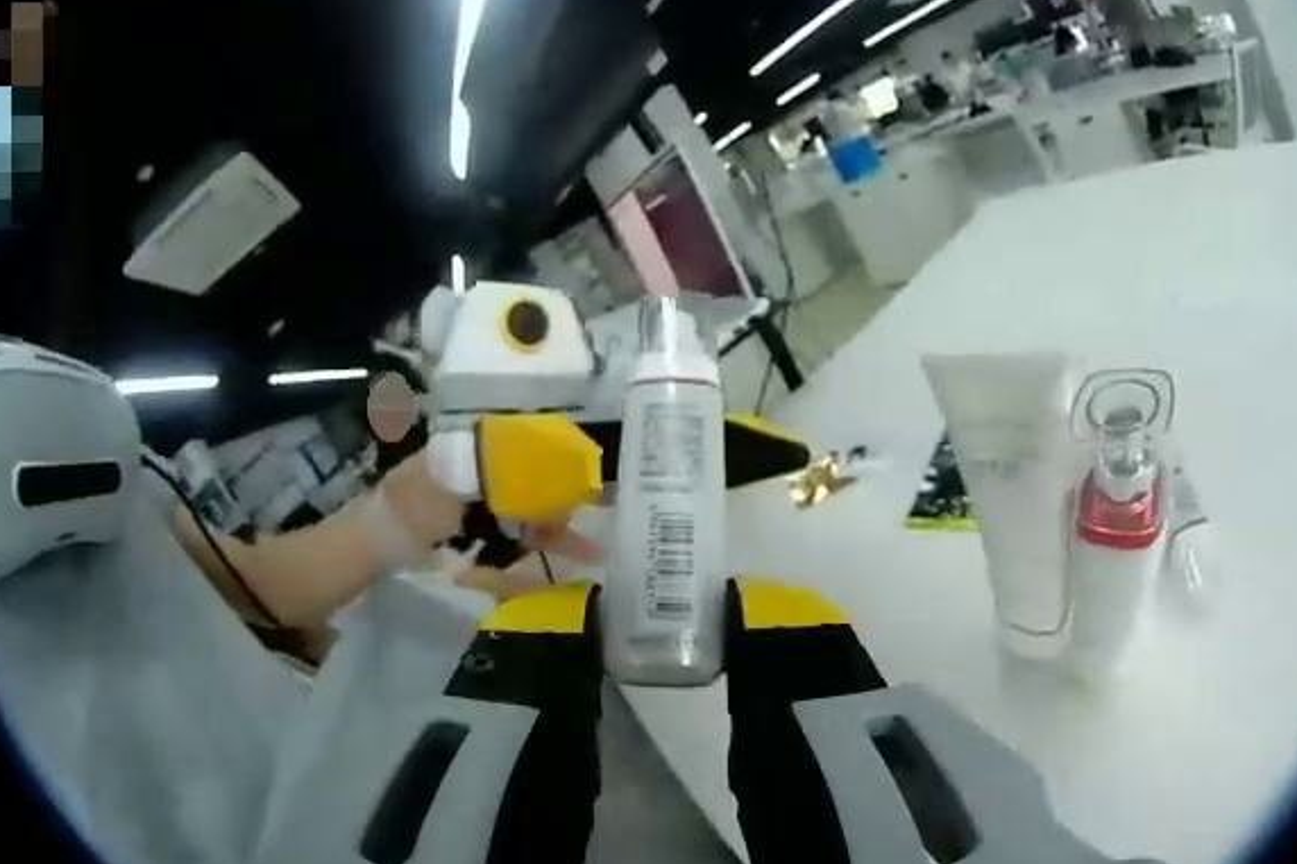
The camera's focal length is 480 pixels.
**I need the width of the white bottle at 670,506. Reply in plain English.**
Around 2.7 centimetres across.

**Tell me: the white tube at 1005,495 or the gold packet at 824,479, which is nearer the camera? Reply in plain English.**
The white tube, it seems.

